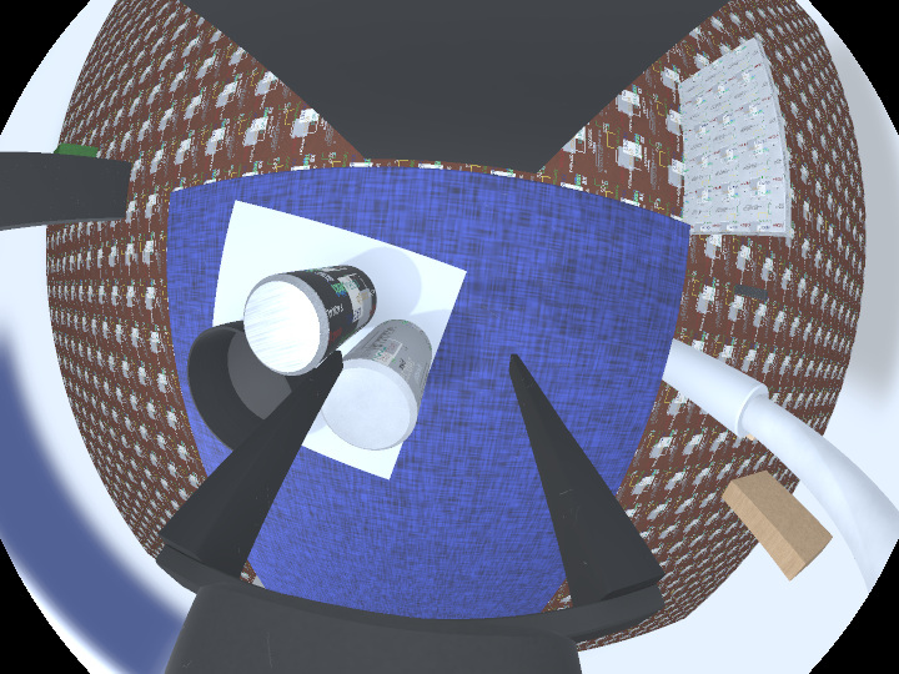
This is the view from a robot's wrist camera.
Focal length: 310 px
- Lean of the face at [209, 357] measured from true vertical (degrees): 7°
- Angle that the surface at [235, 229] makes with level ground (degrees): 0°
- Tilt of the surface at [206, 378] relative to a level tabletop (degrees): 84°
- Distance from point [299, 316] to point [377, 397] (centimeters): 7 centimetres
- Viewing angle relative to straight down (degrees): 15°
